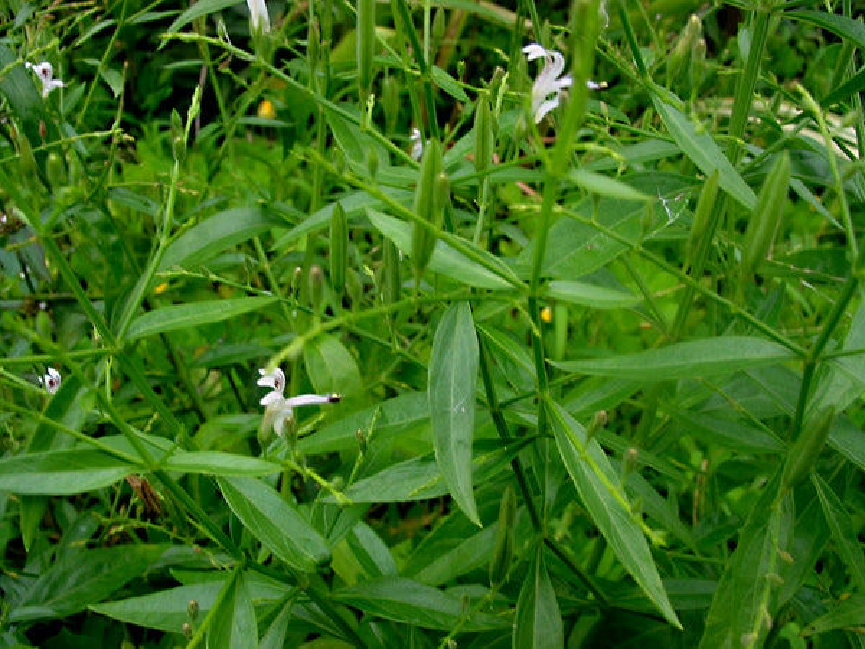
- approx. length of the green seed pod at x=426, y=206 (millimetres): 17
- camera range to the green leaf at x=686, y=359 (millimetres): 166
- the green seed pod at x=426, y=206 width, estimated (millimetres): 3
- the small white flower at x=286, y=404 observed depth (millimetres): 186
